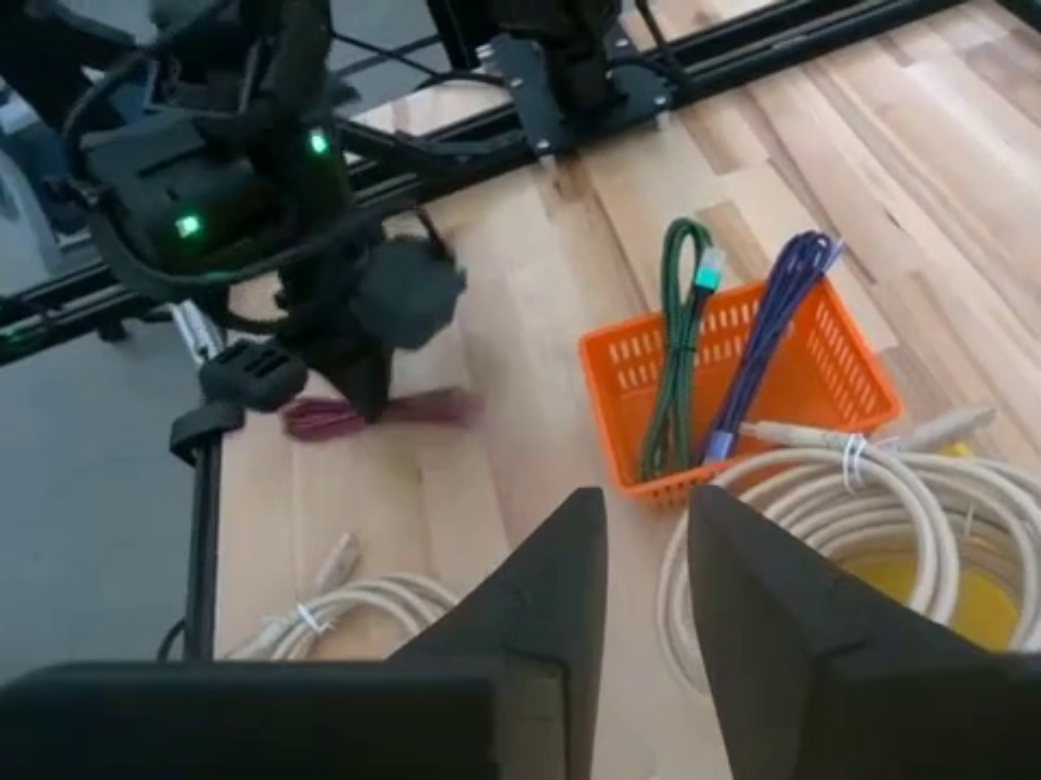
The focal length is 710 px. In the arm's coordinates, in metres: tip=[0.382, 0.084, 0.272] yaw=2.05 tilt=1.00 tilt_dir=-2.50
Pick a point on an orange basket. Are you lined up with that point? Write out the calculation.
Orange basket: pixel (829, 391)
Going straight down, the gripper lands at: (753, 773)
Gap right in the picture ≈ 0.073 m
Gap up in the picture ≈ 0.203 m
Picture right, in the arm's axes = (cos(yaw), sin(yaw)) = (cos(2.05), sin(2.05)) = (-0.461, 0.887)
Picture up, in the arm's axes = (-sin(yaw), cos(yaw)) = (-0.887, -0.461)
Move = gap right × picture right + gap up × picture up = 0.073 × (-0.461, 0.887) + 0.203 × (-0.887, -0.461) = (-0.214, -0.029) m
New position = tip + move = (0.382, 0.084) + (-0.214, -0.029) = (0.168, 0.055) m
Distance to move = √((-0.214)² + (-0.029)²) = 0.216 m
Lined up (within 0.02 m)? 0.216 ≥ 0.02, so no
